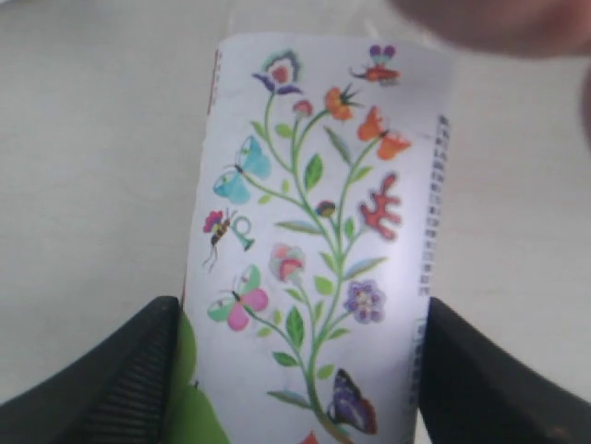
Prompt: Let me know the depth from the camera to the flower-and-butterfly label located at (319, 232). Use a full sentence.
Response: As far as I can tell, the flower-and-butterfly label located at (319, 232) is 4 in from the camera.

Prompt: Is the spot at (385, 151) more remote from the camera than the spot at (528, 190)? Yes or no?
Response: No

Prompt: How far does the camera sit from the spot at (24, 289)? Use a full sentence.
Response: The spot at (24, 289) has a depth from the camera of 7 in.

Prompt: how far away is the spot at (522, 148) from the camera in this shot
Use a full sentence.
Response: The estimated depth of the spot at (522, 148) from the camera is 6 in.

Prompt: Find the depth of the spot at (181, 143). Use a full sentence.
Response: In camera coordinates, the spot at (181, 143) has a depth of 7 in.

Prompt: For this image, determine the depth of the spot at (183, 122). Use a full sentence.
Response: The z-distance from the camera to the spot at (183, 122) is 7 in.

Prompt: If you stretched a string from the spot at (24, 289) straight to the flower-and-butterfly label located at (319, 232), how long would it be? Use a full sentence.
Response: The direct distance between the spot at (24, 289) and the flower-and-butterfly label located at (319, 232) works out to 5 in.

